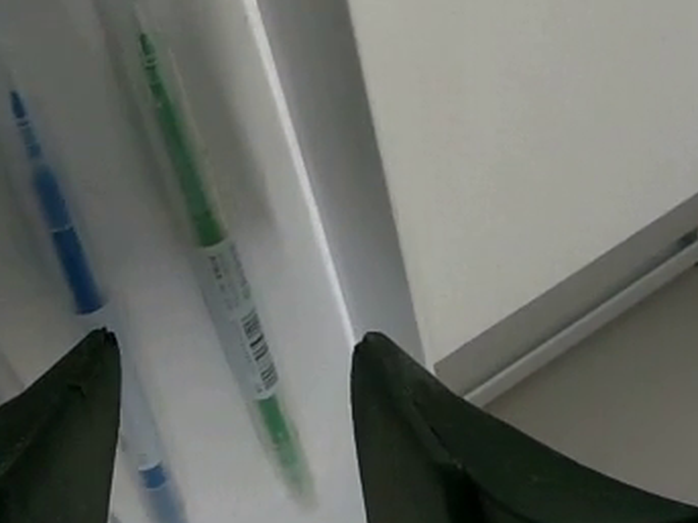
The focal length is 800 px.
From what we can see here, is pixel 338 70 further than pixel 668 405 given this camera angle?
No

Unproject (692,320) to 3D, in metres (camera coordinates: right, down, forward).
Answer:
(0.143, 0.024, 0.356)

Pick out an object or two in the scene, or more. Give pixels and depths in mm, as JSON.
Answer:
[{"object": "green pen", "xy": [216, 275], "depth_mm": 174}, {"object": "white tray", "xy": [302, 21], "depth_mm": 137}, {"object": "blue pen", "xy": [72, 255], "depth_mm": 154}]

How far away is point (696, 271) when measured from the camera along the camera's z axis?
369mm

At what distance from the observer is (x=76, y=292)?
158 millimetres

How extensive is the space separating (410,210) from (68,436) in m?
0.122

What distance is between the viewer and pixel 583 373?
350 millimetres

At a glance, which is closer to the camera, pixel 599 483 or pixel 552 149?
pixel 599 483

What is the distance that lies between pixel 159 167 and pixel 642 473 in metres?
0.239

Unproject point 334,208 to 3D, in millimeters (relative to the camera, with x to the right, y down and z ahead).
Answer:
(-3, -11, 170)

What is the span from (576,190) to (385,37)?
0.088 metres

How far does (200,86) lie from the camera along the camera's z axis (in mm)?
150

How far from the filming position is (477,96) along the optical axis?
19.7 centimetres

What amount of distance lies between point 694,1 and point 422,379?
0.159 meters

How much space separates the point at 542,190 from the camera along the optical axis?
0.746ft

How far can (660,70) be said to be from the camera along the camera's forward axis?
0.230 meters

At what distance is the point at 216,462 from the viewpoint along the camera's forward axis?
0.673ft

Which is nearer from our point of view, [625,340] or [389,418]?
[389,418]
